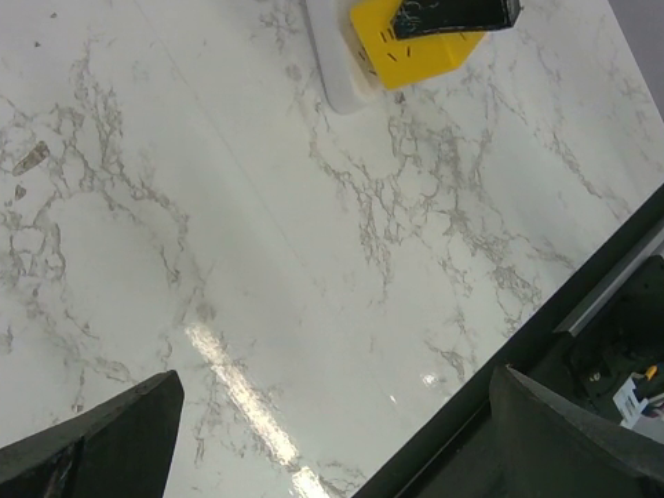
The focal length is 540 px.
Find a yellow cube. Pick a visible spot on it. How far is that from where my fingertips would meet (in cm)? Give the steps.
Where the fingertips would meet: at (333, 384), depth ≈ 14.9 cm
Yellow cube: at (412, 60), depth ≈ 34.9 cm
Ahead = object depth − fingertip depth = 34.9 − 14.9 = 20.0 cm
Right of the fingertips ≈ 4.9 cm
Down from the fingertips ≈ -18.5 cm
Straight-line distance = √(ahead² + right² + down²) = √(20.0² + 4.9² + (-18.5)²) = 27.7 cm
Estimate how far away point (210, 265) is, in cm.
35.7
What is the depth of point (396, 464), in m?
0.413
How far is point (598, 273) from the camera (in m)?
0.569
